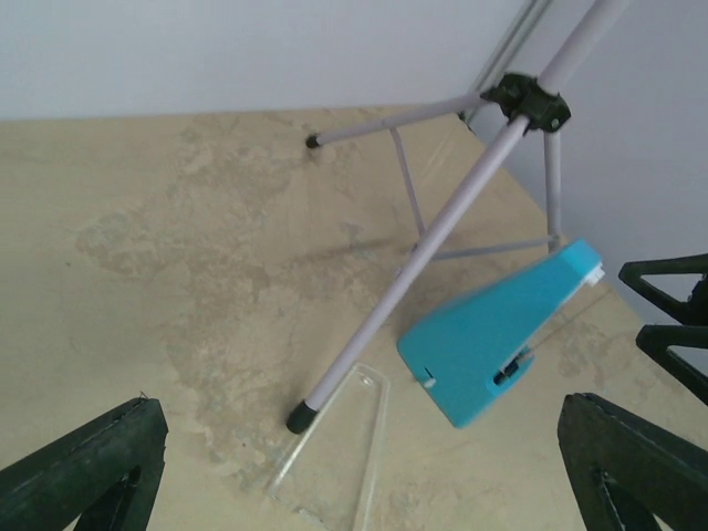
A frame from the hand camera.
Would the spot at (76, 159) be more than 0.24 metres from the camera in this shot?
yes
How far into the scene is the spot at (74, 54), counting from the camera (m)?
0.427 metres
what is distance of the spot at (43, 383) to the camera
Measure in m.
0.318 metres
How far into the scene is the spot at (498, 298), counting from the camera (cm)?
35.6 centimetres
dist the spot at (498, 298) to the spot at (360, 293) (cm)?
16.6 centimetres
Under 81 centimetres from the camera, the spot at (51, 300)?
yes
